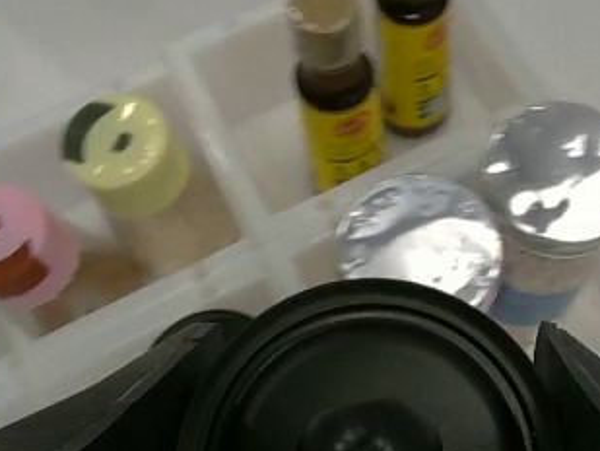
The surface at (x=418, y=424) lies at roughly eleven centimetres from the camera.
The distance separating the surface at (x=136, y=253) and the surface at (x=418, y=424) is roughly thirty-one centimetres.
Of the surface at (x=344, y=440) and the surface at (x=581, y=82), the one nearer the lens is the surface at (x=344, y=440).
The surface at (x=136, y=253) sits forty centimetres from the camera.
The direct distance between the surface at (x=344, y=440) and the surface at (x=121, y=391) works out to three centimetres.
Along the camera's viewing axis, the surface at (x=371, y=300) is twelve centimetres out.
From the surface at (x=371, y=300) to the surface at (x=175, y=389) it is three centimetres.
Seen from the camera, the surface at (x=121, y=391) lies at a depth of eleven centimetres.
